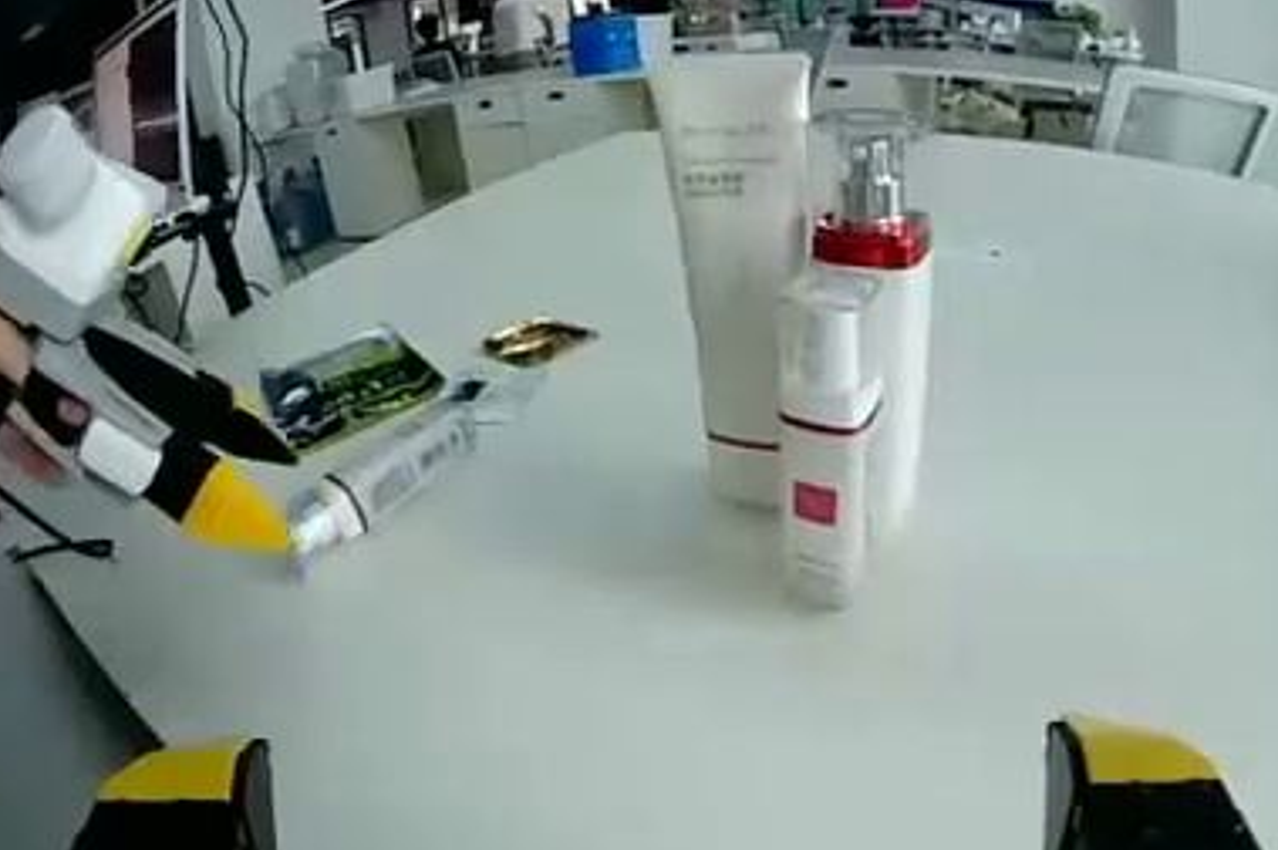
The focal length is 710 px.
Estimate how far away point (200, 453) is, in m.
0.23
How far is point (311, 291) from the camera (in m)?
0.68
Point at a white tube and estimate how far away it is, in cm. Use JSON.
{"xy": [726, 106], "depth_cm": 22.9}
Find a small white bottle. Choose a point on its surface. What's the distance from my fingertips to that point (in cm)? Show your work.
Where the fingertips would meet: at (715, 717), depth ≈ 12.8 cm
Small white bottle: at (824, 392), depth ≈ 20.5 cm
Ahead = object depth - fingertip depth = 20.5 - 12.8 = 7.7 cm
Right of the fingertips ≈ 3.8 cm
Down from the fingertips ≈ -6.6 cm
Total distance = sqrt(ahead^2 + right^2 + down^2) = sqrt(7.7^2 + 3.8^2 + (-6.6)^2) = 10.8 cm
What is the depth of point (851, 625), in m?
0.24
